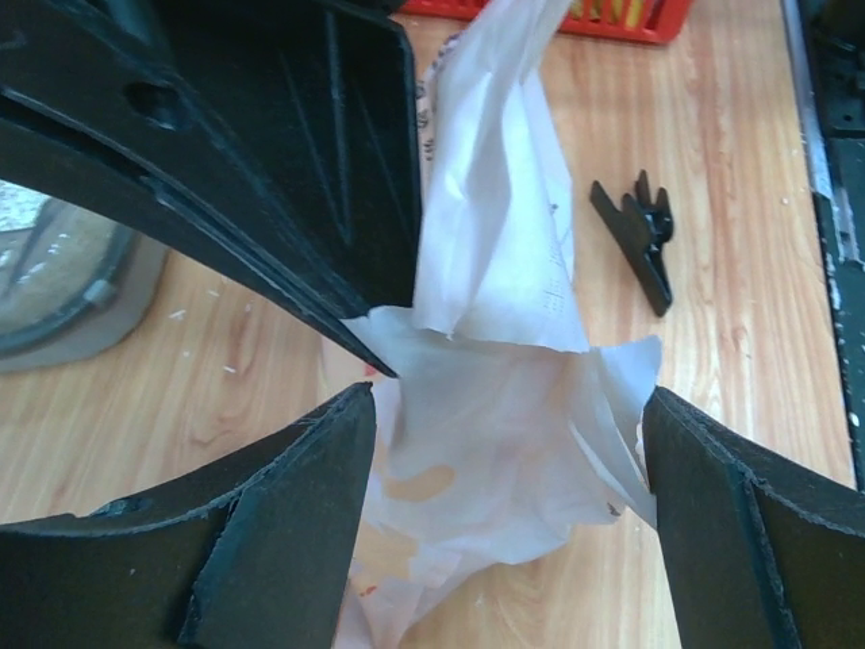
**Question:** In the picture, does the path from the paper seen at 508,409 to the red basket seen at 656,27 go down or up?
**Answer:** up

**Question:** To get to the red basket seen at 656,27, which way along the depth axis does the paper seen at 508,409 move, closer to the camera or farther from it?
**Answer:** farther

**Question:** In image terms, is the needed movement of the red basket seen at 656,27 to the left or to the right to align it with the gripper?
**Answer:** left

**Question:** Is the red basket seen at 656,27 to the right of the paper seen at 508,409 or to the left of it, in the image?
**Answer:** right

